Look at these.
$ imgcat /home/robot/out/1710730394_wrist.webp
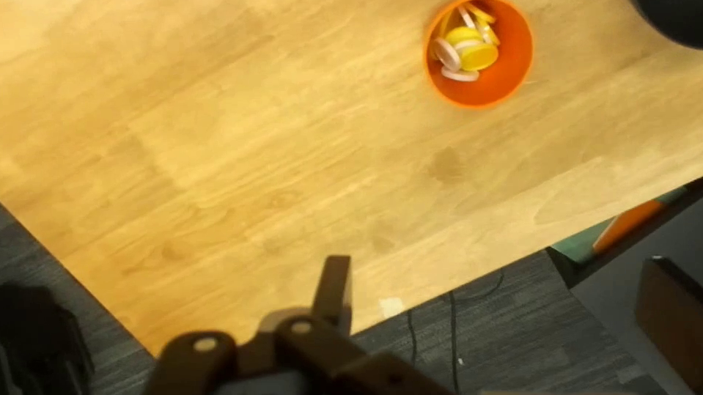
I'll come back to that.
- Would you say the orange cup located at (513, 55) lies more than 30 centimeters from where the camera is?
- Yes.
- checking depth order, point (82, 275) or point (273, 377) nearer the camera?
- Point (273, 377).
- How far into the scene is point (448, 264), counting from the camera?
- 54.6 centimeters.
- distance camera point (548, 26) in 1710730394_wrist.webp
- 44.2 centimeters.
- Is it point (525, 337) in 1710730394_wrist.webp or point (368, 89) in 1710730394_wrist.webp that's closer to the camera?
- Point (368, 89) in 1710730394_wrist.webp.
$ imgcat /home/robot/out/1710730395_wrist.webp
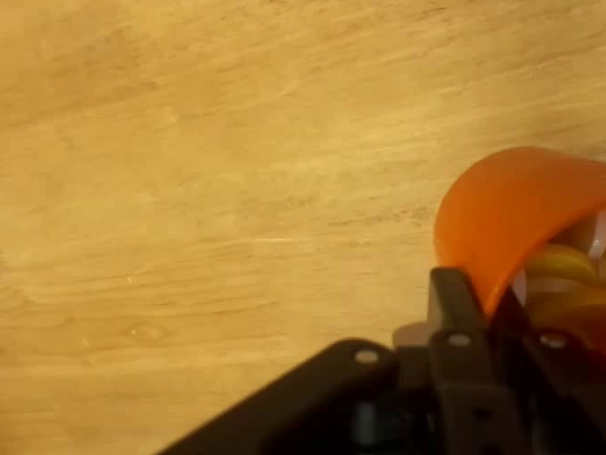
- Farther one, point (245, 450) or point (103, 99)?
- Point (103, 99).
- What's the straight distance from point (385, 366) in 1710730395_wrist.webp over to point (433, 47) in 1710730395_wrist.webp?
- 17.1 centimeters.
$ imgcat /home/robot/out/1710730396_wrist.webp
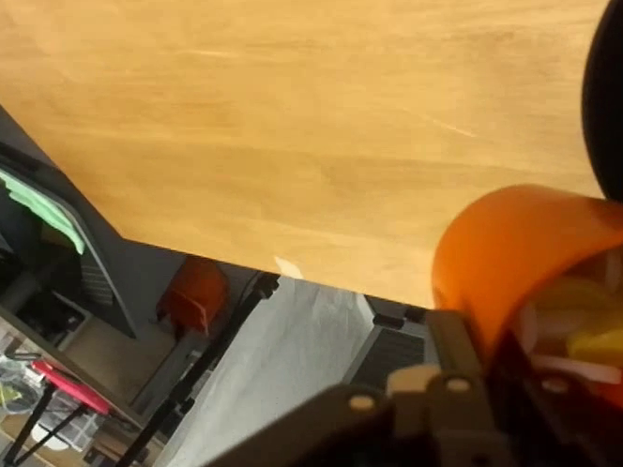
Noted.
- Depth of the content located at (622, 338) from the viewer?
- 16.7 centimeters.
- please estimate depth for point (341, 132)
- 39.0 centimeters.
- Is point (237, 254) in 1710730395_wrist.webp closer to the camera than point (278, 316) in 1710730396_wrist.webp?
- Yes.
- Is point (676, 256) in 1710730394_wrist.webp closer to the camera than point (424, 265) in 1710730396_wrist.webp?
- No.
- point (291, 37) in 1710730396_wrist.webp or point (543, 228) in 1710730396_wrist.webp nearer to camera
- Point (543, 228) in 1710730396_wrist.webp.
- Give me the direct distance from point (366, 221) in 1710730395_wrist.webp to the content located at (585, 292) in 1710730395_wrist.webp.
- 14.3 centimeters.
